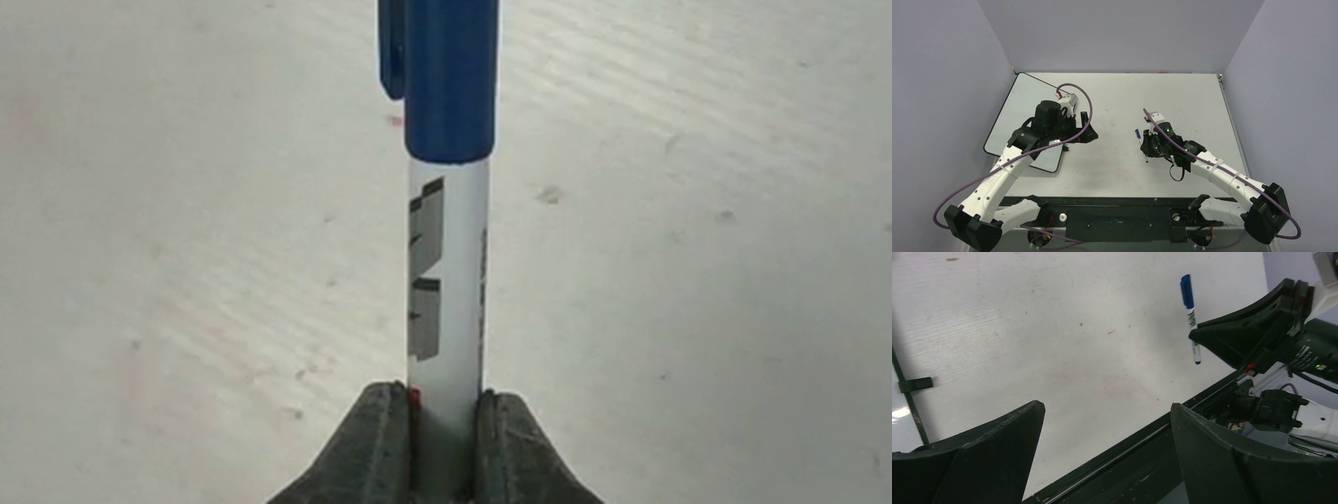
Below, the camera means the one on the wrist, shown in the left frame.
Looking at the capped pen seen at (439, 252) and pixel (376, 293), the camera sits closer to the capped pen seen at (439, 252).
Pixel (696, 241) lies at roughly 25.9 cm from the camera.
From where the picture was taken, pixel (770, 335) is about 25.5 cm away.
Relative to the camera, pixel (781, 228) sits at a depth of 25.4 cm.
